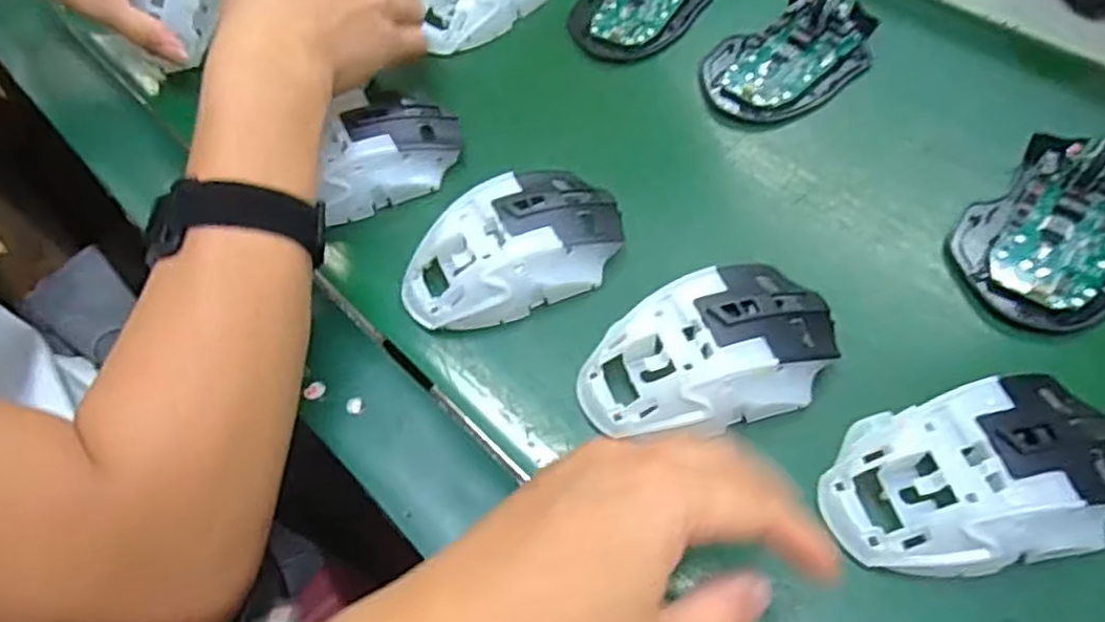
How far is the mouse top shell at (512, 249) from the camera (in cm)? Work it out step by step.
Endpoints: (400, 293), (617, 204)
True size ≈ 11.6 cm
Size in the image = sqrt((617 - 400)^2 + (293 - 204)^2) = 235 px
Focal length ≈ 720 px
Depth = focal length * true size / size in the image = 720 * 11.6 / 235 = 35.5 cm
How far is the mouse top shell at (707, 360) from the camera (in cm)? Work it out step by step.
Endpoints: (576, 377), (833, 325)
True size ≈ 11.4 cm
Size in the image = sqrt((833 - 576)^2 + (377 - 325)^2) = 262 px
Depth = focal length * true size / size in the image = 720 * 11.4 / 262 = 31.3 cm
